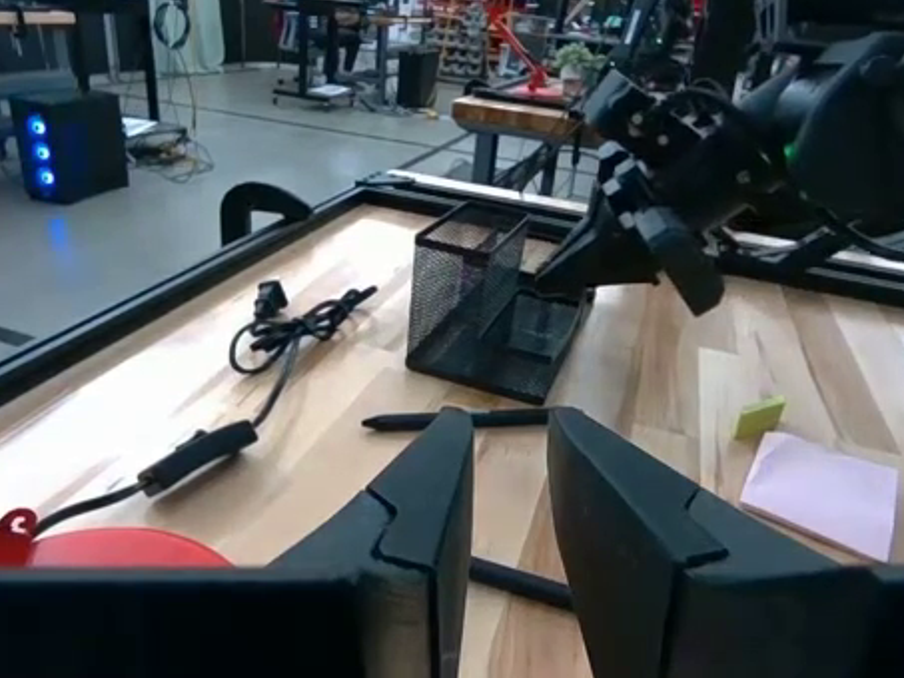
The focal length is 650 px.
Prompt: Please say distance from gripper finger tip until the organizer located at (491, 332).
Response: ~15.6 in.

